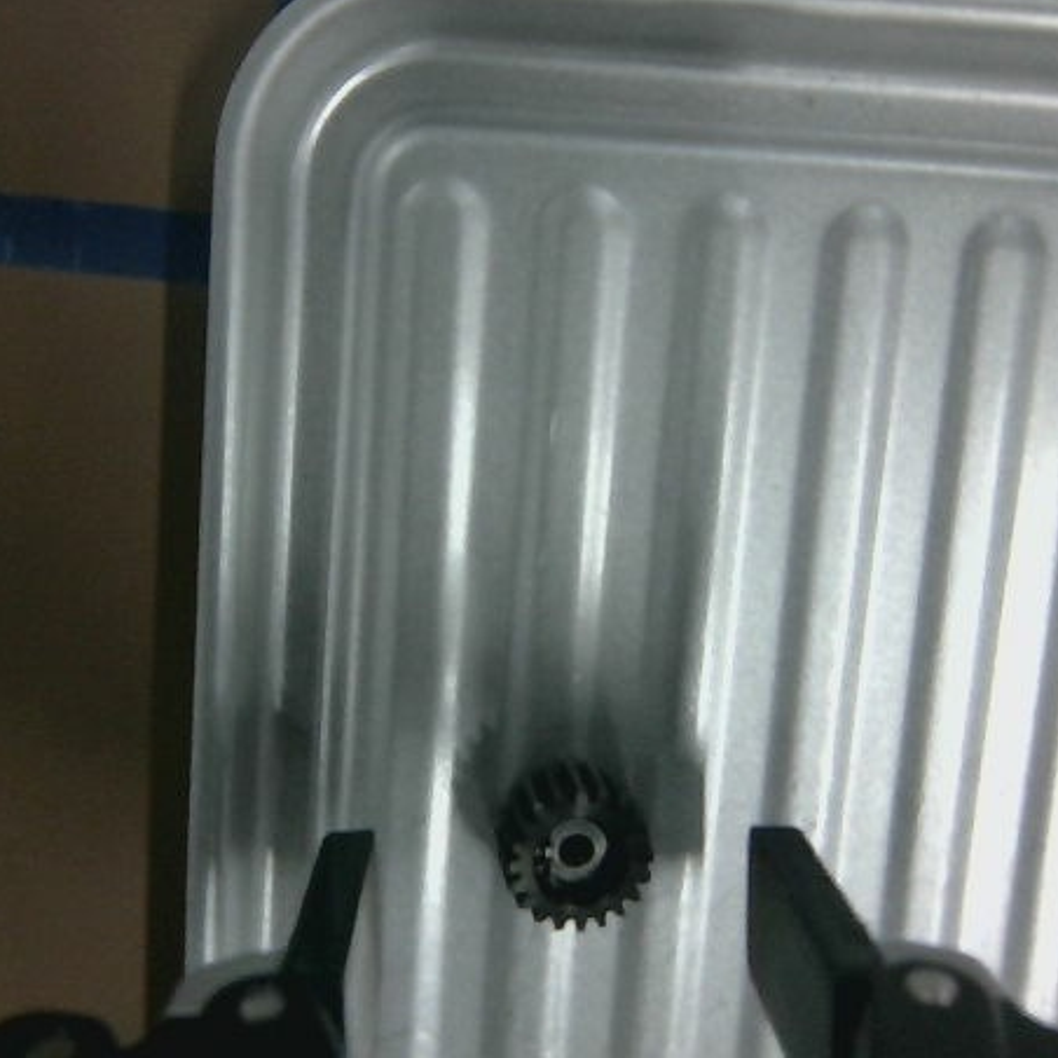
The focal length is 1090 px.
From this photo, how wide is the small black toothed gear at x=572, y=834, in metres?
That'd be about 0.021 m.

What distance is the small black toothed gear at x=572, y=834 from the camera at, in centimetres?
I'd estimate 15.8 cm.

